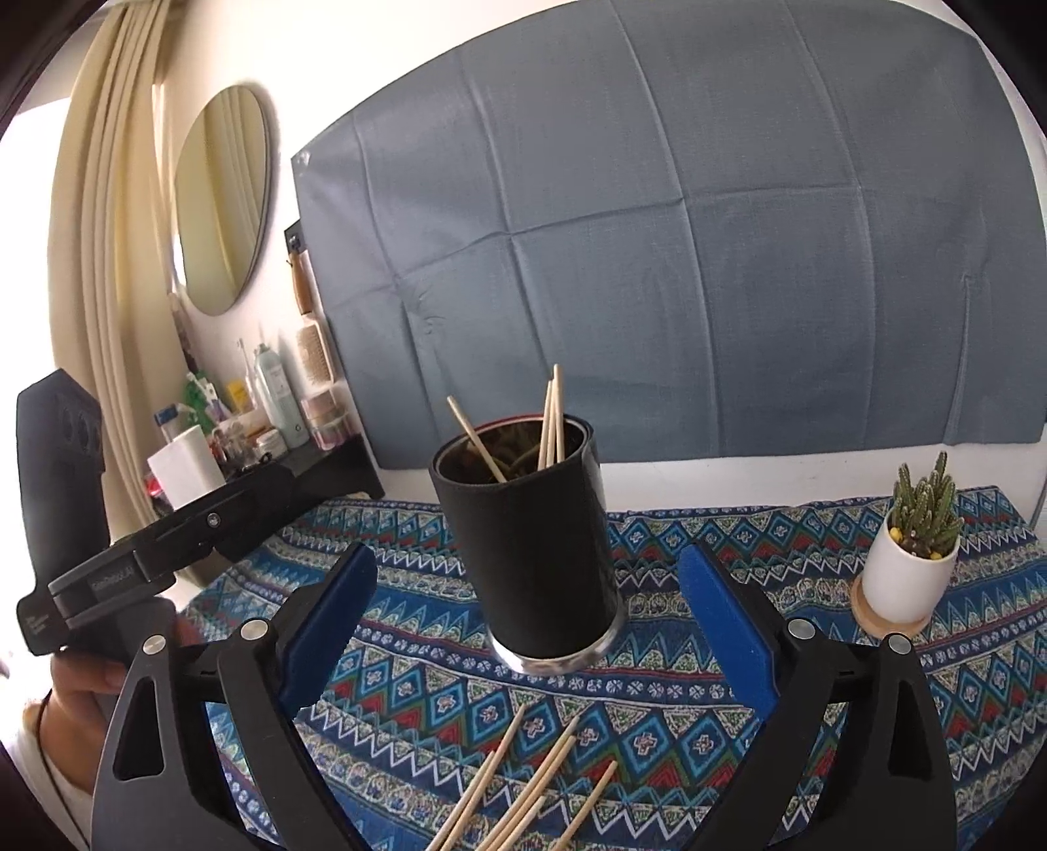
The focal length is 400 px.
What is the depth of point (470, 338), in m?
0.525
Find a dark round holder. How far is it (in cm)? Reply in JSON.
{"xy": [529, 536], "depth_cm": 21.9}
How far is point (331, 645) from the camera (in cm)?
7.9
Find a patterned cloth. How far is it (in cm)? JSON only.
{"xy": [409, 716], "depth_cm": 23.9}
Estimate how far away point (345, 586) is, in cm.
9.1
